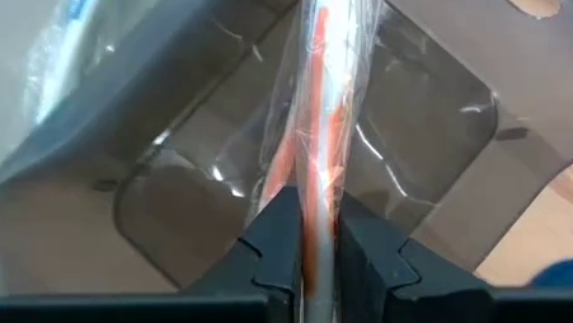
**From where this photo was taken, how far away is the dark tray seen at (436, 154) (millimeters)?**
205 millimeters

**From where this photo was taken, how far away is the red-orange wrapped toothbrush seen at (324, 65) (millimeters)?**
91 millimeters

**From where this photo was taken, how far away is the spot at pixel (250, 179) (millimeters)?**
205 millimeters

